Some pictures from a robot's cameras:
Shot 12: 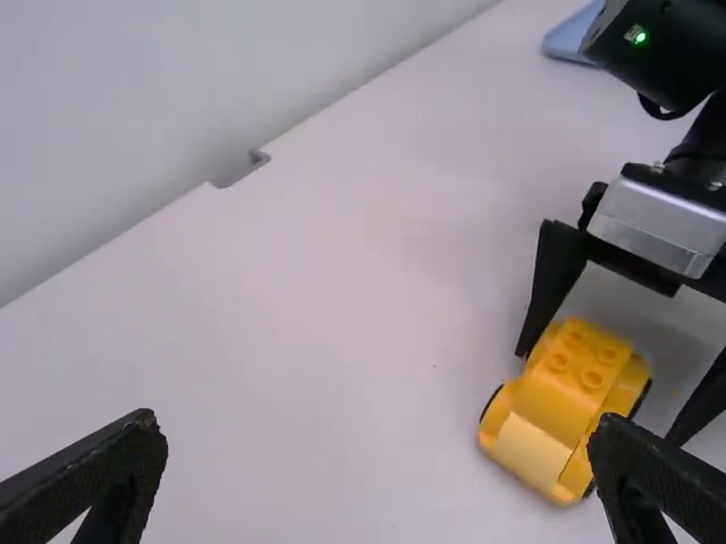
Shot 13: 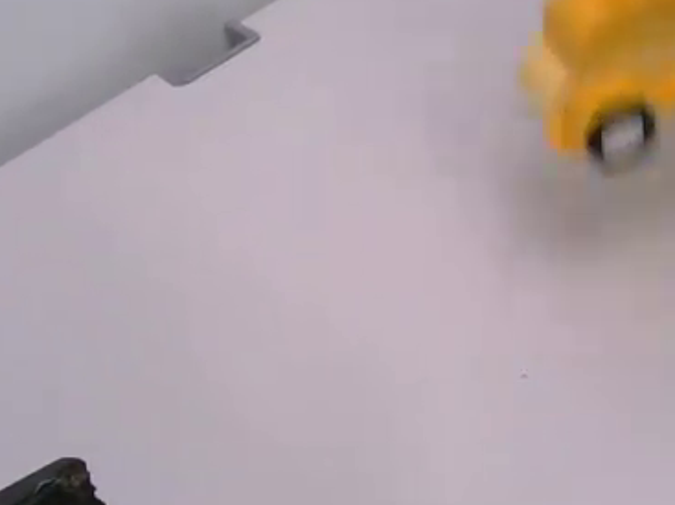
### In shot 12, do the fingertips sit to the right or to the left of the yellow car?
left

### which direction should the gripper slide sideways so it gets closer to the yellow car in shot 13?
right

